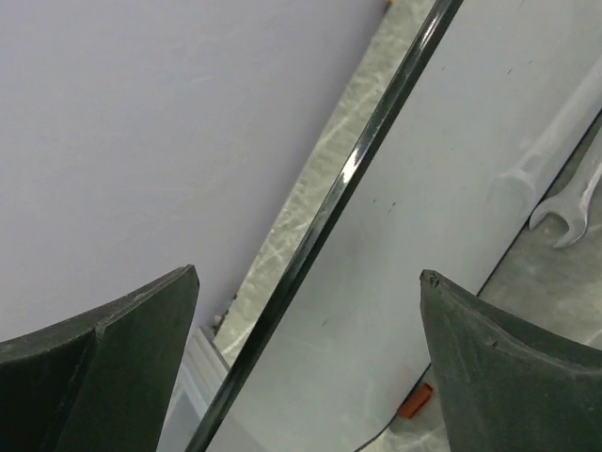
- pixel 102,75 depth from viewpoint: 0.404 m
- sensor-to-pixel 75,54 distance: 0.384 m
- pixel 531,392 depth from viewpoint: 0.067 m
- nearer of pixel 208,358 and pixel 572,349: Pixel 572,349
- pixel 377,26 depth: 0.563 m
